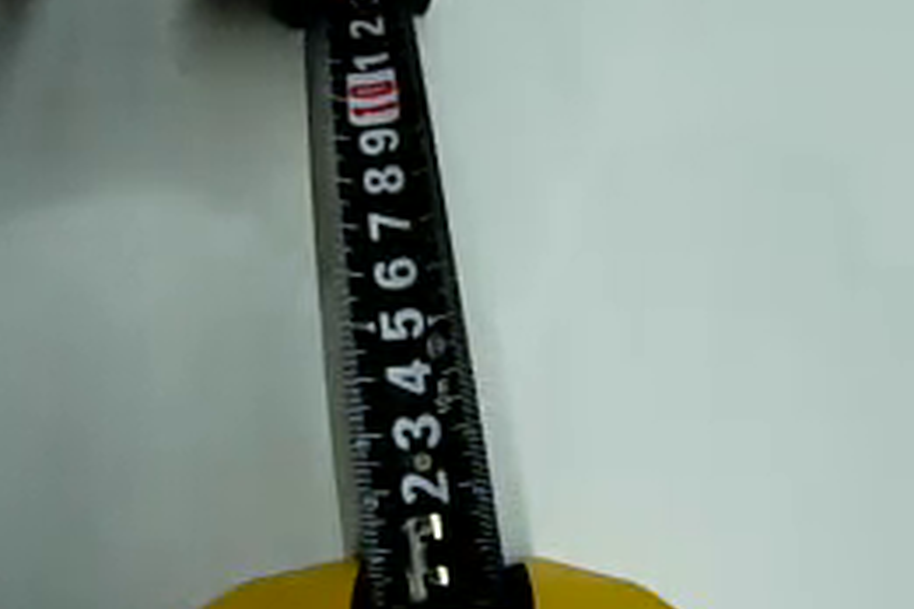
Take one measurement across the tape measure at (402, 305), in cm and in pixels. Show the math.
True size ≈ 2.2 cm
Edges: (326, 316), (458, 297)
Size in pixels = √((458 - 326)² + (316 - 297)²) = 133 px
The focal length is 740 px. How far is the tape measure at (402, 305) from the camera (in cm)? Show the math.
Distance = focal length × true size / size in pixels = 740 × 2.2 / 133 = 12.2 cm
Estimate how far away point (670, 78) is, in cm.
16.7
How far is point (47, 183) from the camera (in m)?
0.16
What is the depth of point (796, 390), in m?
0.14
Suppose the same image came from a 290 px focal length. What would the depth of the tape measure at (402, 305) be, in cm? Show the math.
Distance = focal length × true size / size in pixels = 290 × 2.2 / 133 = 4.8 cm
